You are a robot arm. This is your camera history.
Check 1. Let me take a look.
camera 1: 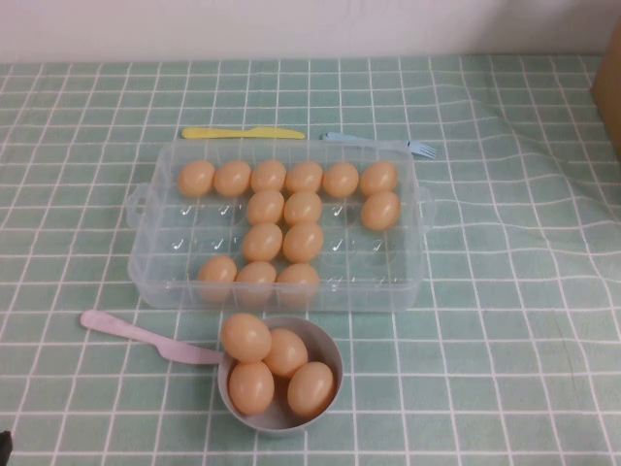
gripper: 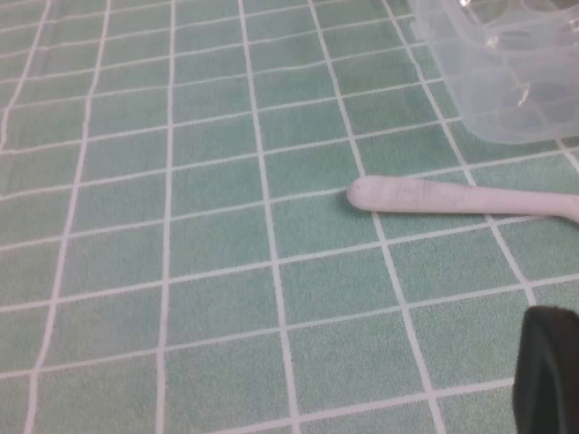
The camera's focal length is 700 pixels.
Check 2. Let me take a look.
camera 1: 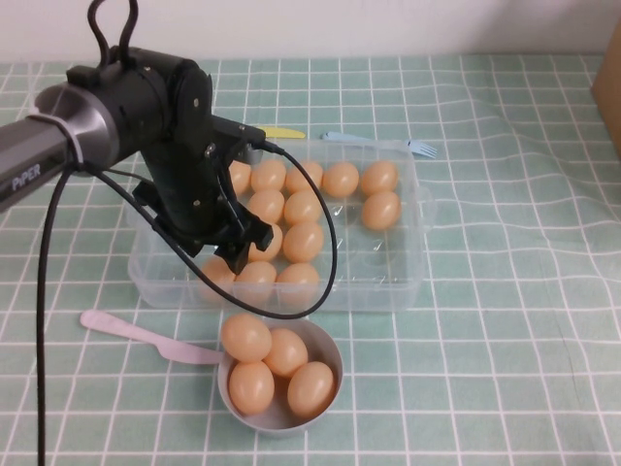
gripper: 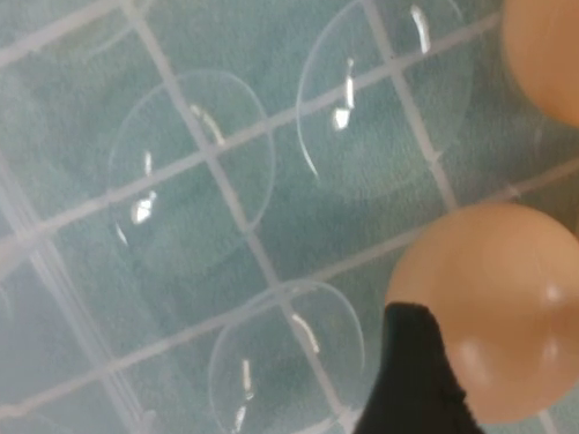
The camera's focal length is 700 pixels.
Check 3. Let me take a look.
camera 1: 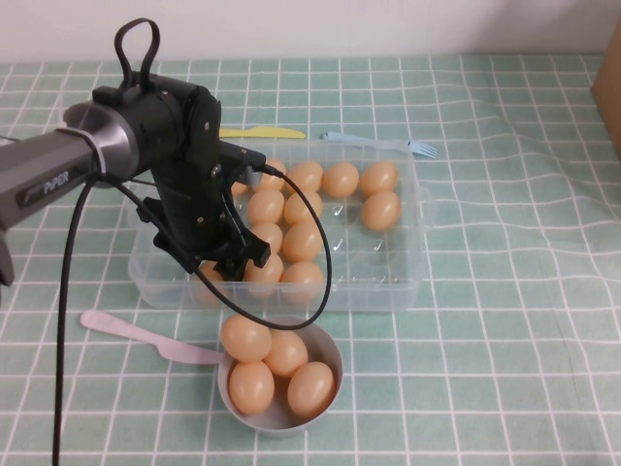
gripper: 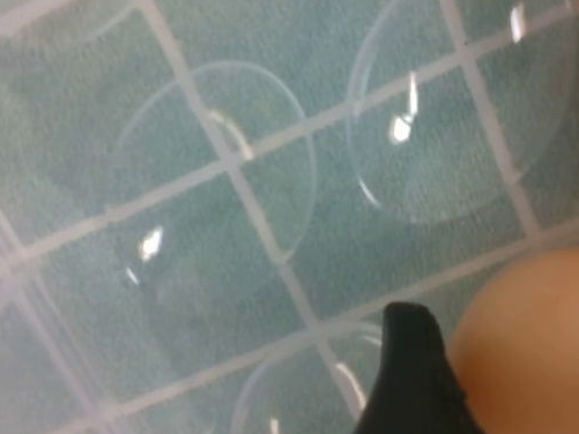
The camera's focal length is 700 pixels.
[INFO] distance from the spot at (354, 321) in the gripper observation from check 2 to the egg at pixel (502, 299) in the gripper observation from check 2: 52mm.
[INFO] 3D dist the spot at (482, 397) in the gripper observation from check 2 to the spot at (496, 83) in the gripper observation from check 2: 72mm.
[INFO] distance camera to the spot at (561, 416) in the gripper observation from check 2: 187mm.
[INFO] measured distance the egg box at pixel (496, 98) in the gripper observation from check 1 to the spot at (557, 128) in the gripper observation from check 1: 33mm.
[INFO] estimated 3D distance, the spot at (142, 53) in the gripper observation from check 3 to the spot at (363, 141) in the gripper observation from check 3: 46mm.
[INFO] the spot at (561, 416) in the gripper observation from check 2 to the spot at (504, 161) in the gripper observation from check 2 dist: 72mm.
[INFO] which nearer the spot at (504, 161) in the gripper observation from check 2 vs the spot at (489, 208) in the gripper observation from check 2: The spot at (489, 208) in the gripper observation from check 2.
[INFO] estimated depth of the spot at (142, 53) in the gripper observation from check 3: 136mm.
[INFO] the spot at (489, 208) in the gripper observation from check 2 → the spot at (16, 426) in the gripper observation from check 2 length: 140mm.
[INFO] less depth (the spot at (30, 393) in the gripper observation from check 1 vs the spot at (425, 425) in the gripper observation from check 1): The spot at (425, 425) in the gripper observation from check 1.
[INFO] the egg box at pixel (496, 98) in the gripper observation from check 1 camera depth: 307mm.
